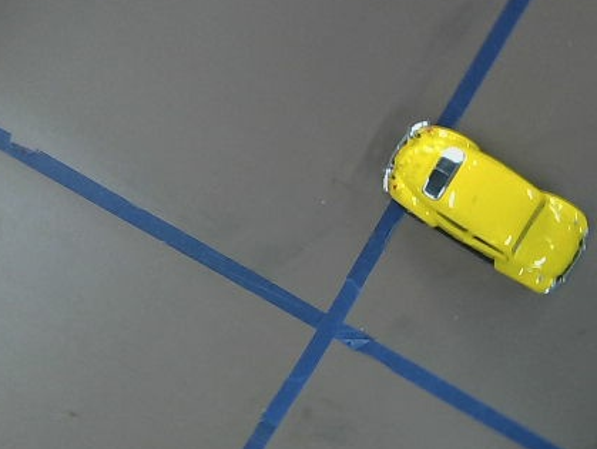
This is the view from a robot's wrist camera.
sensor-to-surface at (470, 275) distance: 36 cm
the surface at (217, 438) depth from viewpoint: 36 cm
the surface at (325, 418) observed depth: 36 cm
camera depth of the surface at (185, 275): 35 cm
